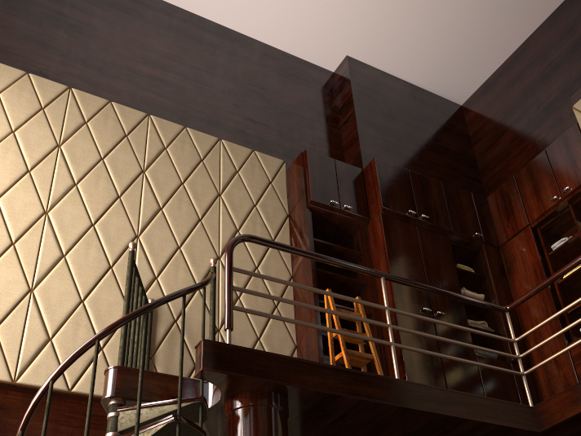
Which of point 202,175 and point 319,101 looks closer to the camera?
point 202,175

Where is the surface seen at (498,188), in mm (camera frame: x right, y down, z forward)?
(1860, -266, 6398)

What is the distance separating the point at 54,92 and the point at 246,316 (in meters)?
2.13

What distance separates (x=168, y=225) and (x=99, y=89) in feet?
4.19

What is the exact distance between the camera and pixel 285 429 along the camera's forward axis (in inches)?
140

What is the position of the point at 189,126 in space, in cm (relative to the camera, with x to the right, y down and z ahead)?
(-81, -73, 585)

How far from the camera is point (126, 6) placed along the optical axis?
6.32 m

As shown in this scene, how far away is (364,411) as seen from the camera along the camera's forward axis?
12.6 feet

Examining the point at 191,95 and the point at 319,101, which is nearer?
the point at 191,95

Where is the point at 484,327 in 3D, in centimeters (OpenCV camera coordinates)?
(153, 87, 565)

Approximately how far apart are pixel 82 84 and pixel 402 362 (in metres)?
3.13

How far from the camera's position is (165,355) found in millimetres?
4522

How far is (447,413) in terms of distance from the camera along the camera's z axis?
397cm

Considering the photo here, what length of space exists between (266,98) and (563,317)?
3.15 m

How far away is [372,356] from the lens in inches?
185

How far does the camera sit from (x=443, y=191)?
20.4ft

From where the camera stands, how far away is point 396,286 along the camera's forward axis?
5.29 meters

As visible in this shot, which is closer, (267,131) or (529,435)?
(529,435)

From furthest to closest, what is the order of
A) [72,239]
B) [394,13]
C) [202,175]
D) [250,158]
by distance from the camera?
[394,13]
[250,158]
[202,175]
[72,239]

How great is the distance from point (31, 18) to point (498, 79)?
4.46 meters

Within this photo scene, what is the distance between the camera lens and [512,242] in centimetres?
607

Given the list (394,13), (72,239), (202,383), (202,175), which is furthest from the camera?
(394,13)

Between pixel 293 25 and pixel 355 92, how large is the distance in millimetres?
862
